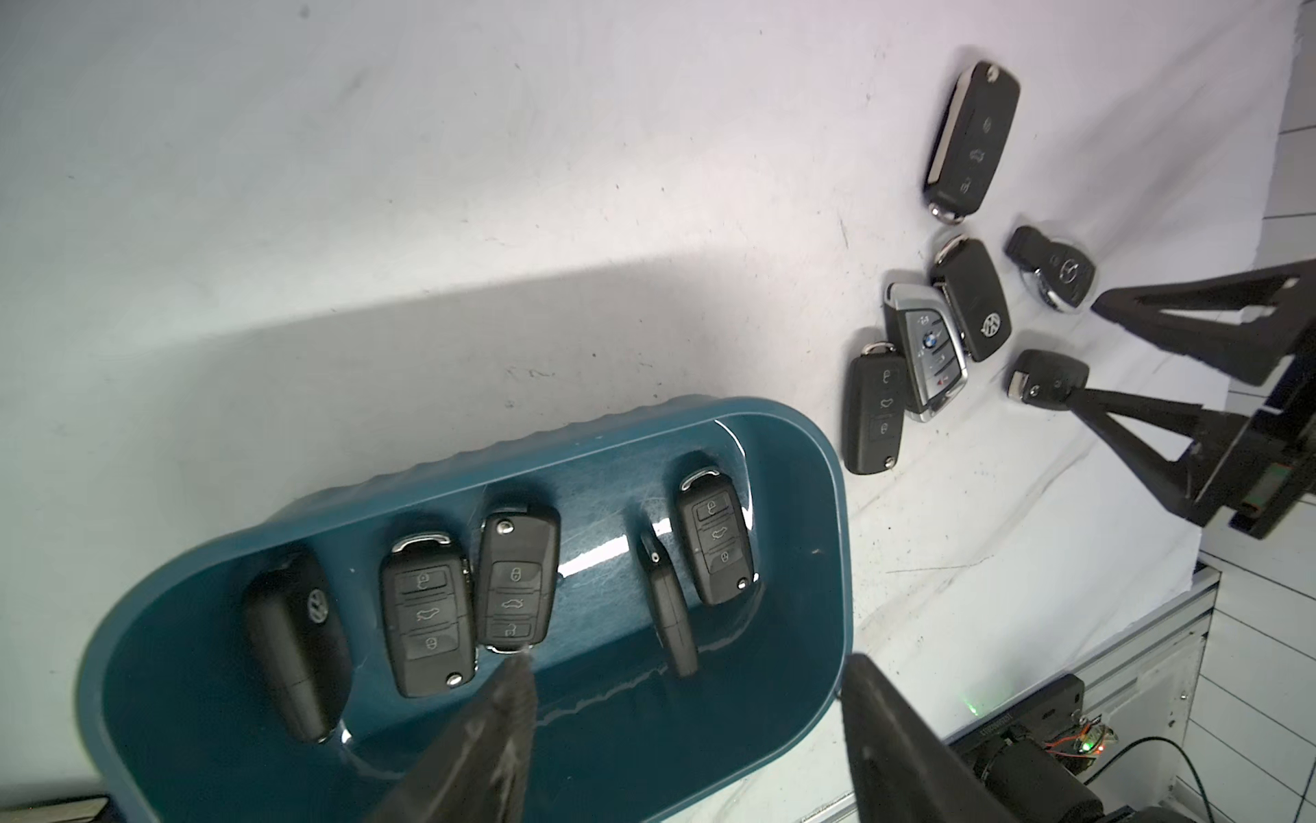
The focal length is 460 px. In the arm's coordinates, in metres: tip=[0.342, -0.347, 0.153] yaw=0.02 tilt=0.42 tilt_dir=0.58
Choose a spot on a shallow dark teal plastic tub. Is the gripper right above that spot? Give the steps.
Shallow dark teal plastic tub: pixel (646, 738)
Spot straight below the gripper: (574, 461)
Offset right in the image ~ 0.022 m
Offset up in the image ~ -0.121 m
Image right, in the arm's axes = (cos(yaw), sin(yaw)) = (cos(0.02), sin(0.02)) = (1.000, 0.020)
Image up, in the arm's axes = (-sin(yaw), cos(yaw)) = (-0.020, 1.000)
Move = offset right * image right + offset up * image up = 0.022 * (1.000, 0.020) + (-0.121) * (-0.020, 1.000) = (0.024, -0.121) m
New position = tip + move = (0.342, -0.347) + (0.024, -0.121) = (0.366, -0.468) m
Length of the move = sqrt(0.024**2 + (-0.121)**2) = 0.123 m
Lined up (within 0.02 m)? 0.123 >= 0.02, so no
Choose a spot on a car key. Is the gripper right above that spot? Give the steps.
Car key: pixel (422, 570)
Spot straight below the gripper: (574, 461)
Offset right in the image ~ -0.064 m
Offset up in the image ~ -0.030 m
Image right, in the arm's axes = (cos(yaw), sin(yaw)) = (cos(0.02), sin(0.02)) = (1.000, 0.020)
Image up, in the arm's axes = (-sin(yaw), cos(yaw)) = (-0.020, 1.000)
Move = offset right * image right + offset up * image up = -0.064 * (1.000, 0.020) + (-0.030) * (-0.020, 1.000) = (-0.063, -0.031) m
New position = tip + move = (0.342, -0.347) + (-0.063, -0.031) = (0.279, -0.378) m
Length of the move = sqrt((-0.063)**2 + (-0.031)**2) = 0.070 m
Lined up (within 0.02 m)? 0.070 >= 0.02, so no
